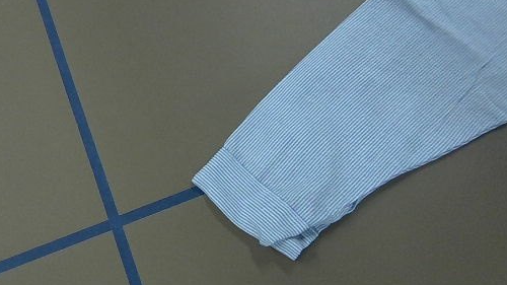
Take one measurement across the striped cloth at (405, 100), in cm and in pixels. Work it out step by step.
Actual span ≈ 15.8 cm
Opposite edges: (339, 26), (450, 150)
Span in the image = √((450 - 339)² + (150 - 26)²) = 166 px
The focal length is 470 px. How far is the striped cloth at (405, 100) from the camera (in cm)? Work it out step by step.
Depth = focal length · actual span / span in the image = 470 · 15.8 / 166 = 44.7 cm
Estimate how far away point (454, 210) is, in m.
0.417
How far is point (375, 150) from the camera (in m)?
0.433
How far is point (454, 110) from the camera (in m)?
0.443
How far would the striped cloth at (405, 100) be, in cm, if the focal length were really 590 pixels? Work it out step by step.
Depth = focal length · actual span / span in the image = 590 · 15.8 / 166 = 56.2 cm
